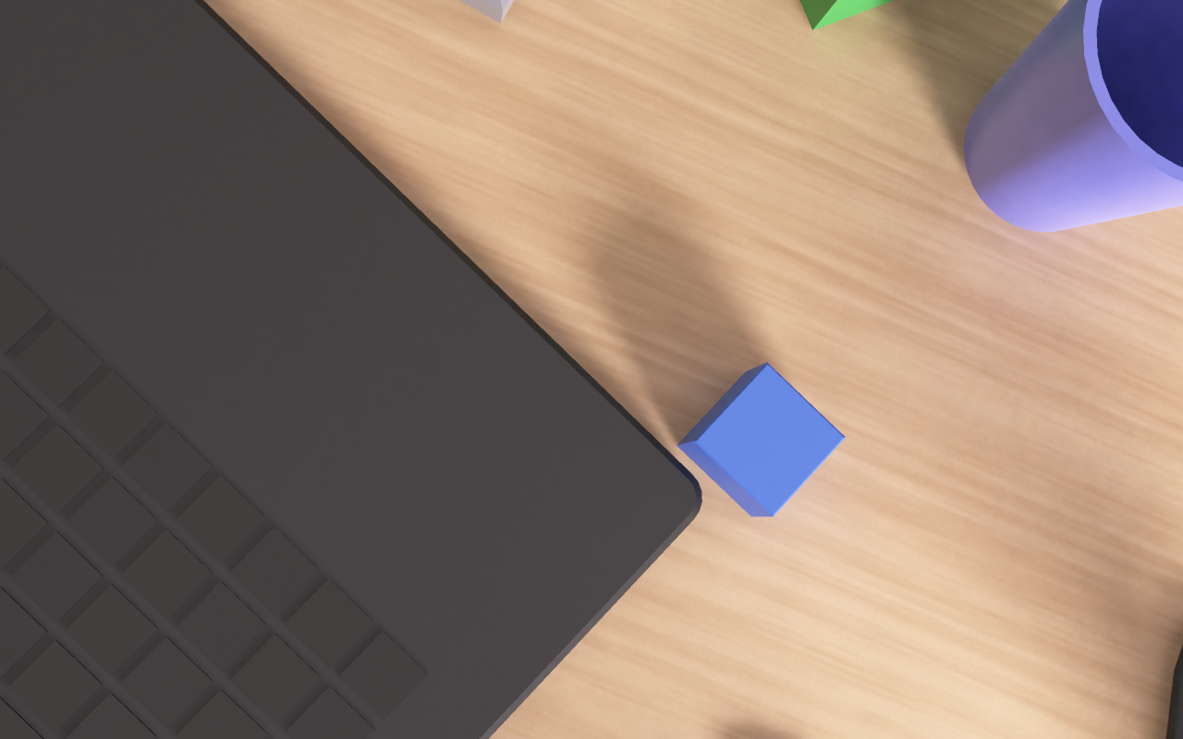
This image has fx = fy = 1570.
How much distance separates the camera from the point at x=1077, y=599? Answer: 43.4 centimeters
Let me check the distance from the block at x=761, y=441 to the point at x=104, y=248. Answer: 17.5 centimeters
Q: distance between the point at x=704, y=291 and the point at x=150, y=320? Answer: 14.7 centimeters
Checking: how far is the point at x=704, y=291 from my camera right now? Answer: 43.0 centimeters
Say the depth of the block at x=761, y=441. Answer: 40.0 centimeters
